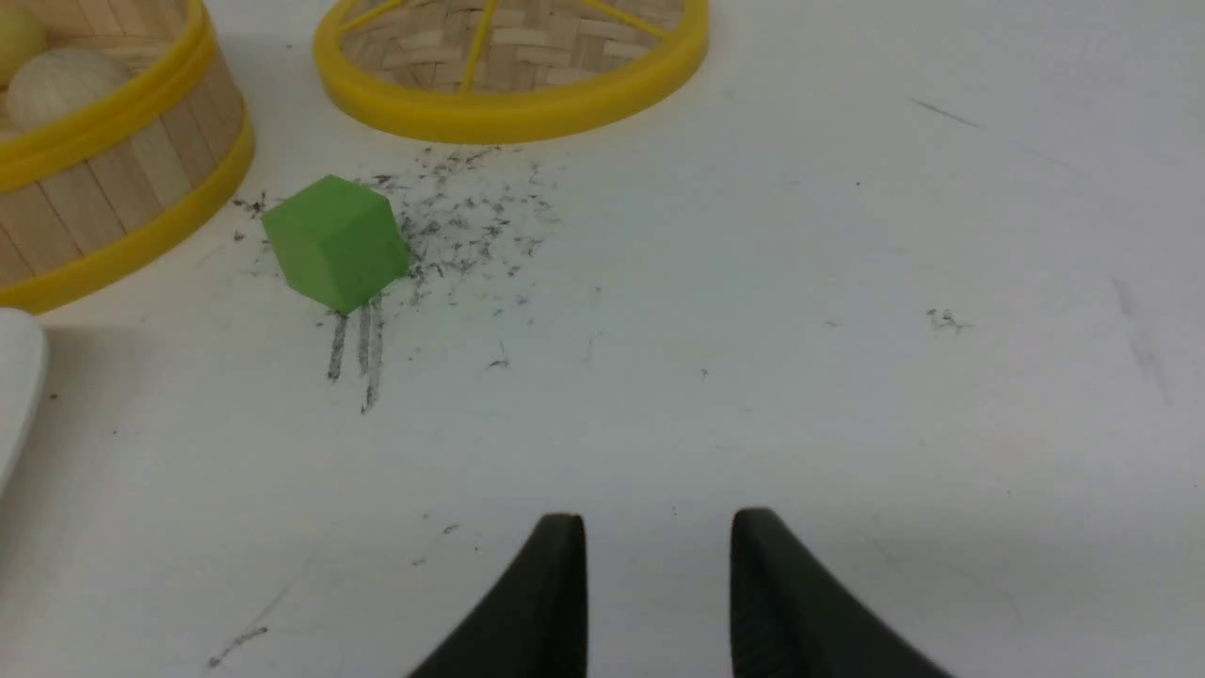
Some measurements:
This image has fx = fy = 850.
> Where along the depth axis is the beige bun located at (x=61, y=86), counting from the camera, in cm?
approx. 35.5 centimetres
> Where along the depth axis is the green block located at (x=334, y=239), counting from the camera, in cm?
approx. 30.6 centimetres
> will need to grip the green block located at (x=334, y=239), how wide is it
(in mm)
approx. 49 millimetres
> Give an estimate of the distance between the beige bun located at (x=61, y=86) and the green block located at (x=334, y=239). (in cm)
approx. 15.5 centimetres
